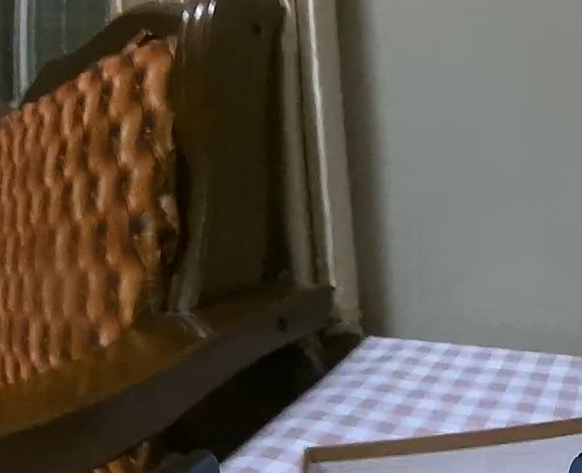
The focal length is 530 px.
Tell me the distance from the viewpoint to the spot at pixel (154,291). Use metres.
0.477
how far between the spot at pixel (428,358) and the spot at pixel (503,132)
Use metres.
0.235
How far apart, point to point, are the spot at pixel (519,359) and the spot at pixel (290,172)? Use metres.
0.301
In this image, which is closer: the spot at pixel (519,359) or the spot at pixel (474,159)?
spot at pixel (519,359)
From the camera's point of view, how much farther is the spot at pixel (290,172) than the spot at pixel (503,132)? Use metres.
0.076
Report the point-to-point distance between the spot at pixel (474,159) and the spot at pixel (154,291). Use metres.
0.336
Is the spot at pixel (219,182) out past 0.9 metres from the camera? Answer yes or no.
No
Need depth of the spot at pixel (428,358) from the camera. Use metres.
0.474
